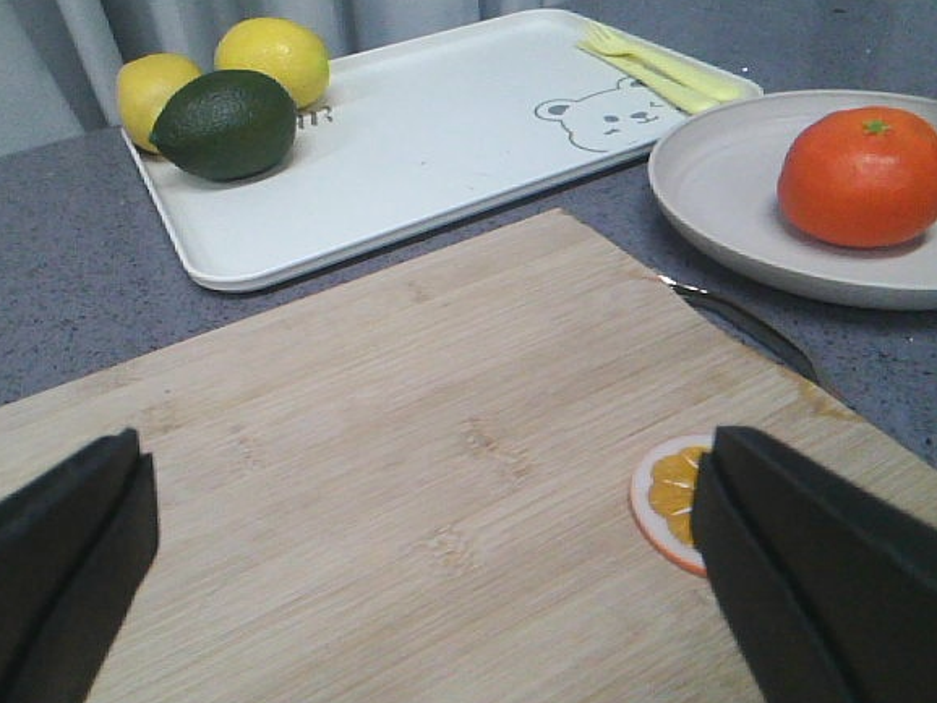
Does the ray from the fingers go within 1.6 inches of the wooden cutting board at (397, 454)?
No.
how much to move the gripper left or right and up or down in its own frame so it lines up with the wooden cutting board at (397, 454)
Left 6 millimeters, down 82 millimeters.
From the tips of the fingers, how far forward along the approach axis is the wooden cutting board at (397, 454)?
153 millimeters.
